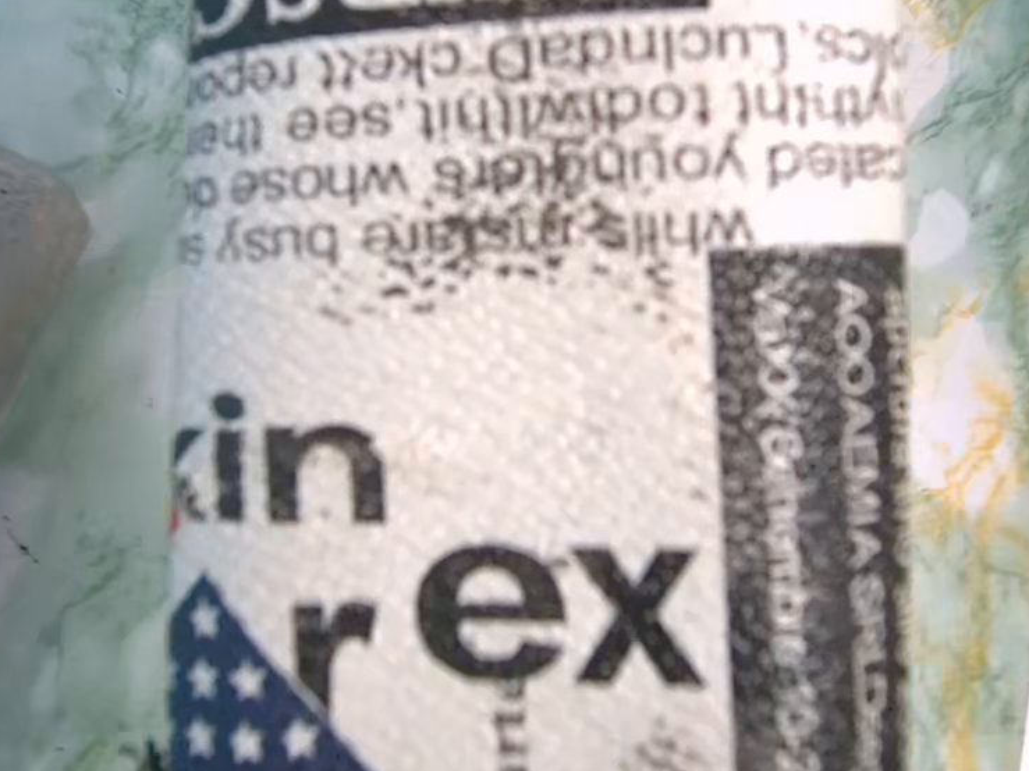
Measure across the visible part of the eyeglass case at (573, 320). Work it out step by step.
True span ~ 5.7 cm
Edges: (177, 320), (905, 320)
Apparent span = 905 - 177 = 728 px
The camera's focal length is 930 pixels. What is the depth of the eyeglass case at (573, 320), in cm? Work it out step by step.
Depth = focal length * true span / apparent span = 930 * 5.7 / 728 = 7.3 cm
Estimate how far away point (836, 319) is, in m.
0.07
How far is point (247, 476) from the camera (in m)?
0.07
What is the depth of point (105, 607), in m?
0.25
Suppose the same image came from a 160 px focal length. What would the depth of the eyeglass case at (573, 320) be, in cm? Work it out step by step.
Depth = focal length * true span / apparent span = 160 * 5.7 / 728 = 1.3 cm
